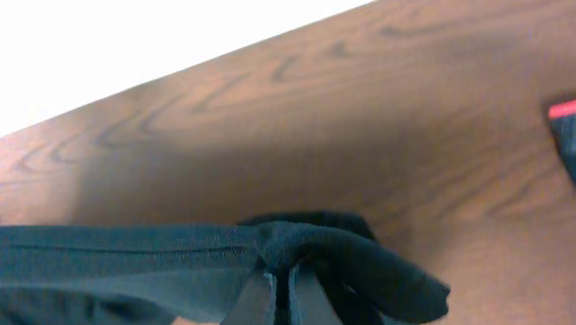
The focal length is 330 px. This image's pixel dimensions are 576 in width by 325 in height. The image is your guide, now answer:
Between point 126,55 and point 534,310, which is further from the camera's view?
point 126,55

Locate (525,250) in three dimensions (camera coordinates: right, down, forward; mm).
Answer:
(213, 79, 300)

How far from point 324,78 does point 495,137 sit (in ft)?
0.726

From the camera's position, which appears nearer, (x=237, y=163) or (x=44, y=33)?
(x=237, y=163)

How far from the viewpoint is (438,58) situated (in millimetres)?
414

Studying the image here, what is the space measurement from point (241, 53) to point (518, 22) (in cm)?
38.3

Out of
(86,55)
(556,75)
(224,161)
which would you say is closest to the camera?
(556,75)

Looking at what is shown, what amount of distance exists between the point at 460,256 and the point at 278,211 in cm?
19.6

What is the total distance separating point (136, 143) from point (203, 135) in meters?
0.128

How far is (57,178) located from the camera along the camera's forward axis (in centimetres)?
56.6

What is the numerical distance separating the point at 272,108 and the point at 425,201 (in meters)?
0.237

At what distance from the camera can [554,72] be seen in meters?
0.358

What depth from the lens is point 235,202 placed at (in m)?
0.425

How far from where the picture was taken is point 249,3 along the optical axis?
0.482 meters

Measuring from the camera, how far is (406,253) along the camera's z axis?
33.2 cm

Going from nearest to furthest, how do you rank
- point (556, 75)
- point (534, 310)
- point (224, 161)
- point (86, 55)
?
point (534, 310) → point (556, 75) → point (224, 161) → point (86, 55)

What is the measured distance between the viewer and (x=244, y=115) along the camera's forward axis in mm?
484

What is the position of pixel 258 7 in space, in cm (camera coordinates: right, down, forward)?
(-4.4, -23.0, 48.8)

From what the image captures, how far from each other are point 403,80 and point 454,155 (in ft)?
0.386

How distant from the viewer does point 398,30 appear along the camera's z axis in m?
0.454

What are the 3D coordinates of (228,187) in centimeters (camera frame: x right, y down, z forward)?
(-7.9, 3.2, 43.9)

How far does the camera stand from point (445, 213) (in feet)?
1.102

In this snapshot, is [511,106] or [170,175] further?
[170,175]
